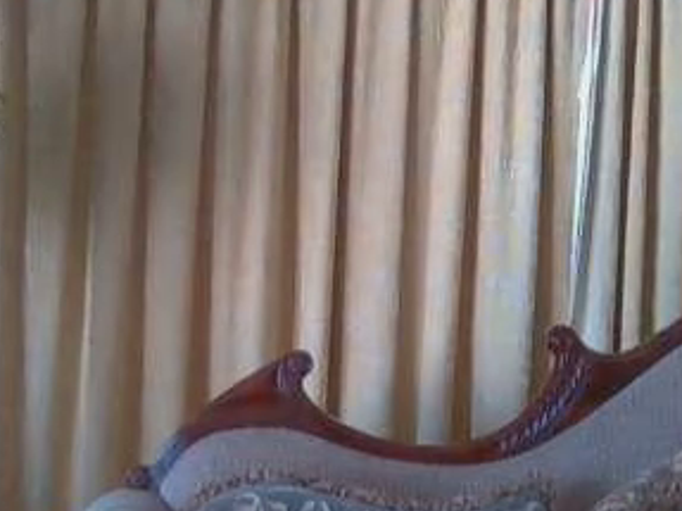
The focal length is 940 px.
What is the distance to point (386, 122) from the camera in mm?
2508

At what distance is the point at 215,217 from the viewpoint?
252.4 centimetres

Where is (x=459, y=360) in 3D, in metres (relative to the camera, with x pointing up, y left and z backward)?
(-0.284, -0.321, -2.524)

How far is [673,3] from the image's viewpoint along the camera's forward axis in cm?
255.5

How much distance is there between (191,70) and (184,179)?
28.9cm

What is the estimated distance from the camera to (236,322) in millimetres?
2512

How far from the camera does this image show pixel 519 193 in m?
2.49

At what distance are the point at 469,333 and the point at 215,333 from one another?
68.6cm

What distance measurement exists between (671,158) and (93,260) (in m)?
1.58

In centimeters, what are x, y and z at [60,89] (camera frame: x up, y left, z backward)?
(44.0, 74.4, -251.5)

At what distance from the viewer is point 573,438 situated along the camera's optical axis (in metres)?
1.94

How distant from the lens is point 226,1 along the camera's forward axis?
2529 millimetres

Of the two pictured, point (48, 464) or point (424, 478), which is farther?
point (48, 464)

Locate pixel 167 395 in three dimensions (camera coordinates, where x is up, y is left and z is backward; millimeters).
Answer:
(-382, 470, -2520)

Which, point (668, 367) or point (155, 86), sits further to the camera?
point (155, 86)

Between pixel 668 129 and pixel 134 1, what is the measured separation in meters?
1.47

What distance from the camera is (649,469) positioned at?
178.1 cm

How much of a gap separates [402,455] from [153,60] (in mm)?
1266

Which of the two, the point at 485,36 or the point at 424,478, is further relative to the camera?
the point at 485,36

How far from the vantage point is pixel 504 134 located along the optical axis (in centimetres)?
250.6

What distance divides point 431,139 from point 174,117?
684 millimetres
